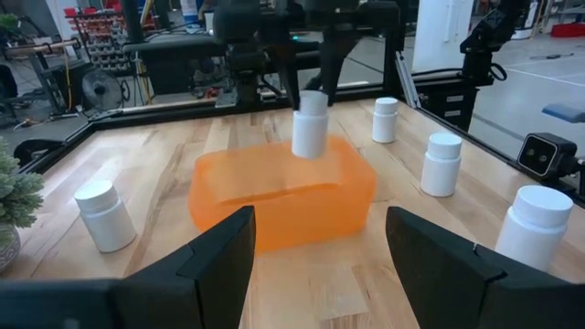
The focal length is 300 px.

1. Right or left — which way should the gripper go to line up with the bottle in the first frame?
Right
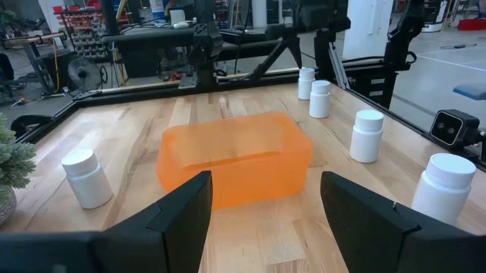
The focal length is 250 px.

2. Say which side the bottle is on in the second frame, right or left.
Right
